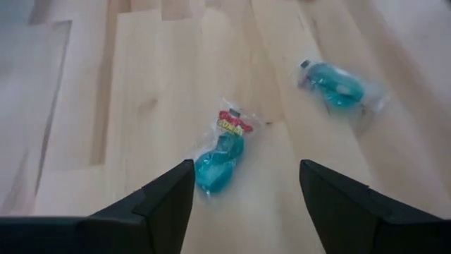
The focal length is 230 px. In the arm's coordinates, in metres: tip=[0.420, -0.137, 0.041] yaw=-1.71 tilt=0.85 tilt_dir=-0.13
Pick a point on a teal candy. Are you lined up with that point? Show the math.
Teal candy: at (215, 165)
Going straight down, the gripper lands at: (244, 190)
Offset right in the picture ≈ -0.018 m
Offset up in the picture ≈ 0.014 m
Picture right, in the arm's axes = (cos(yaw), sin(yaw)) = (cos(-1.71), sin(-1.71)) = (-0.139, -0.990)
Picture up, in the arm's axes = (-sin(yaw), cos(yaw)) = (0.990, -0.139)
Move = offset right × picture right + offset up × picture up = -0.018 × (-0.139, -0.990) + 0.014 × (0.990, -0.139) = (0.016, 0.016) m
Goal = tip + move = (0.420, -0.137) + (0.016, 0.016) = (0.436, -0.121) m
Distance to move = √(0.016² + 0.016²) = 0.023 m
Lined up (within 0.02 m)? 0.023 ≥ 0.02, so no
